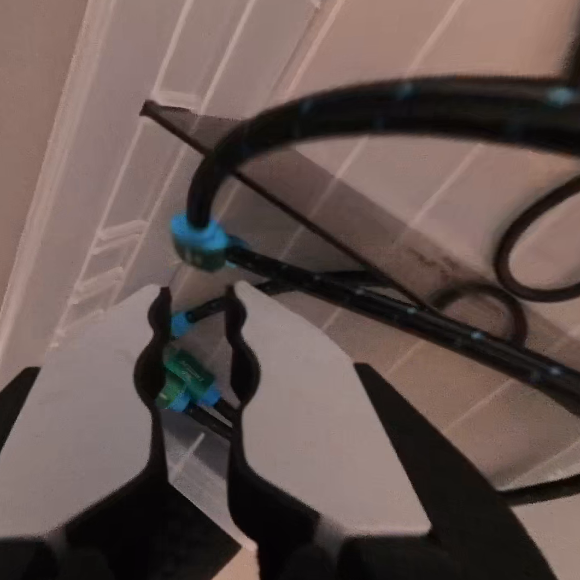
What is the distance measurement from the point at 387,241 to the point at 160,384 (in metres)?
0.08

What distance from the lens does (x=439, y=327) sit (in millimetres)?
112

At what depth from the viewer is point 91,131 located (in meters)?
0.10

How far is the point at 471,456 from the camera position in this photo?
210 millimetres

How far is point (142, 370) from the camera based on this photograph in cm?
9.2

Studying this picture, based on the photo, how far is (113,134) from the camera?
0.370ft

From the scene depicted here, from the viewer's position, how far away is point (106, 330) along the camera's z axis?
3.91 inches

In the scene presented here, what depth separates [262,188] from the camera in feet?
0.38

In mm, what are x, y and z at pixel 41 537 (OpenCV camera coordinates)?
(-35, 35, 55)

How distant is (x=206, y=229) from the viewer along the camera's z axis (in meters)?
0.13

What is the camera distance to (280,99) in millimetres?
184

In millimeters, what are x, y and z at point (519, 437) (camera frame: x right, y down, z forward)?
(91, 62, 202)

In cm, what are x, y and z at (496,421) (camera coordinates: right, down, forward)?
(8.3, 5.6, 20.2)
